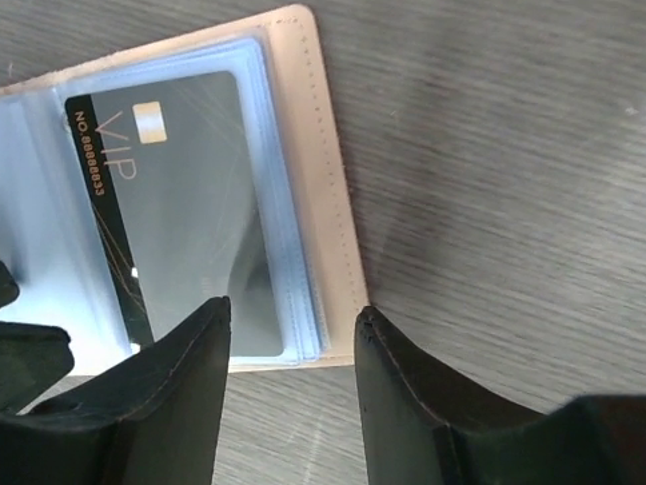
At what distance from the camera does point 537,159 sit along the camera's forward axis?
135 millimetres

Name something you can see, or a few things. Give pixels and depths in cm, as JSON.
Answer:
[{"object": "counter", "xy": [538, 132], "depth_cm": 13.3}]

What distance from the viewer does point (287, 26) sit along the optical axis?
0.448 ft

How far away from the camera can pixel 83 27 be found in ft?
0.492

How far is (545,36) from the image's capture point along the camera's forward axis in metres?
0.126

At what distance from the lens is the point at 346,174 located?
14.7cm

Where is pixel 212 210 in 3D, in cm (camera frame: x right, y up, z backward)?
(-3.2, 0.9, -15.3)

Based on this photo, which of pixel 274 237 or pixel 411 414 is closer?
pixel 411 414

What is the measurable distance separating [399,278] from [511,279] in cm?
3.1

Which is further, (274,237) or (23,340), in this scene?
(274,237)

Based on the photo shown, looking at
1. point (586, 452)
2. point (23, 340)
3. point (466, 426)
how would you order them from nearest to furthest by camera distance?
point (586, 452)
point (466, 426)
point (23, 340)

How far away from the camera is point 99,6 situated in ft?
0.482

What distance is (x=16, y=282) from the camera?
177 mm

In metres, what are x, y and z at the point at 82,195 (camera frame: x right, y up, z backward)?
(-0.075, 0.015, -0.160)

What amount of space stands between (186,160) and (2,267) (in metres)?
0.077

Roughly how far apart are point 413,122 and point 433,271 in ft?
0.139

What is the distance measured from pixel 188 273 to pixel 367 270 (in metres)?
0.055

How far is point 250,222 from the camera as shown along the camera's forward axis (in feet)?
0.500
